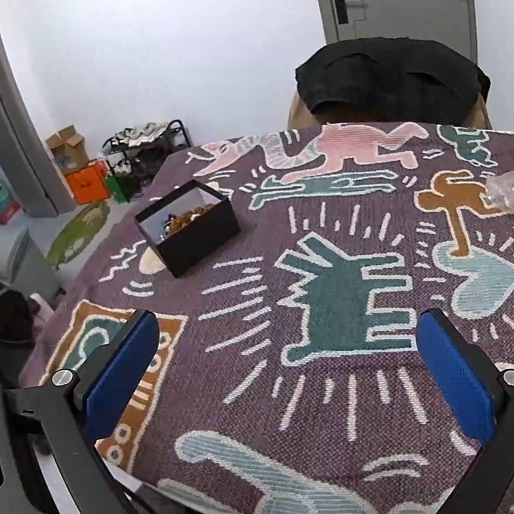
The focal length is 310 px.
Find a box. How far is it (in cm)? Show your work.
Position in the image: (187, 226)
Edges: (151, 250), (227, 197)
Apparent span = √((227 - 151)² + (250 - 197)²) = 93 px
Physical span ≈ 11.9 cm
Distance = focal length × physical span / apparent span = 310 × 11.9 / 93 = 39.7 cm
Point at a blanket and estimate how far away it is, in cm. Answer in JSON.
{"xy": [331, 240], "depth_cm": 38.8}
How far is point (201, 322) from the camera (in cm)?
32.5
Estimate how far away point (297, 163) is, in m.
0.56
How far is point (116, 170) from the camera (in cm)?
205.0
